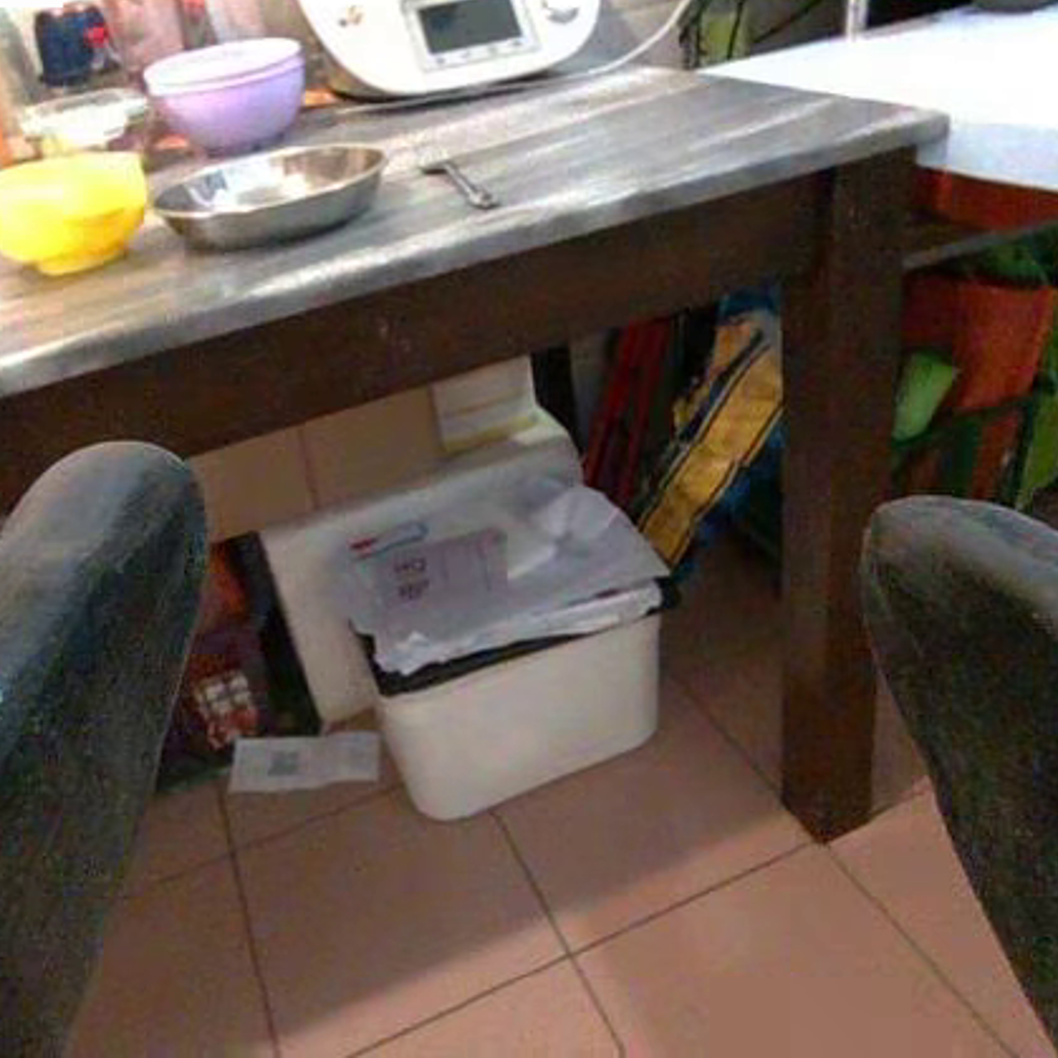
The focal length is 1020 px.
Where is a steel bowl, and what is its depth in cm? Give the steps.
Location: (296, 205)
Opposite edges: (162, 219), (380, 175)
Apparent size = √((380 - 162)² + (219 - 175)²) = 222 px
Physical size ≈ 13.2 cm
Depth = focal length · physical size / apparent size = 1020 · 13.2 / 222 = 60.6 cm
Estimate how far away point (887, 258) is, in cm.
71.1
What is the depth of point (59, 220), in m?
0.602
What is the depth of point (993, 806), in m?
0.081
